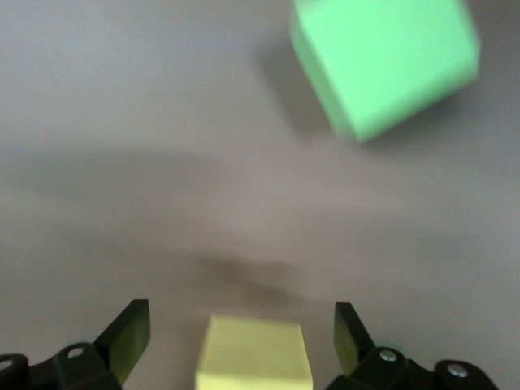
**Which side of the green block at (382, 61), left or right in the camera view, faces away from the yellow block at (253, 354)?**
right

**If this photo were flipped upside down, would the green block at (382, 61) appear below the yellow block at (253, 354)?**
yes

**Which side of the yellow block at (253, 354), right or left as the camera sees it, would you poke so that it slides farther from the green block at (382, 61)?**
right

